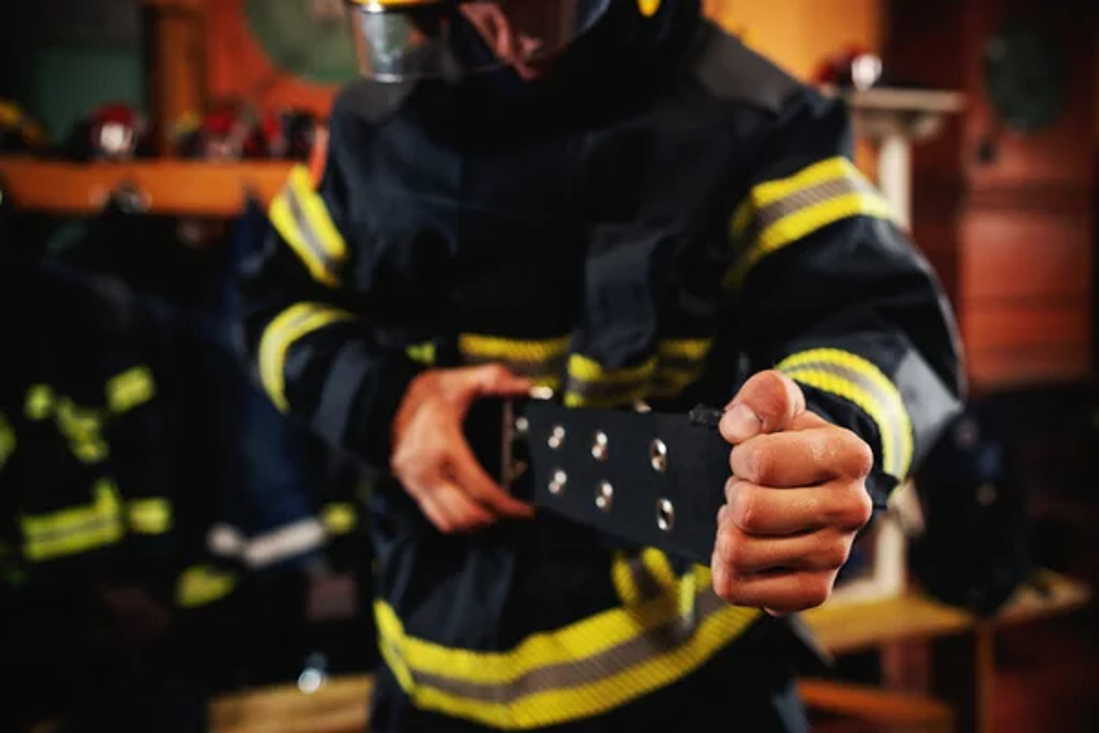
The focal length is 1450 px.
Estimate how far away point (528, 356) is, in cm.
144.7
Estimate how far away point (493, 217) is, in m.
1.45
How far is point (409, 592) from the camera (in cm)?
146.4
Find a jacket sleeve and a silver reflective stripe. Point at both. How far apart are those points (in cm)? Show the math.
Jacket sleeve: at (843, 292), depth ≈ 135.4 cm
Silver reflective stripe: at (583, 667), depth ≈ 140.0 cm
Difference in the image plane ≈ 43.5 cm
Depth difference = 140.0 − 135.4 = 4.6 cm
Distance = √(difference in the image plane² + depth difference²) = √(43.5² + 4.6²) = 43.7 cm
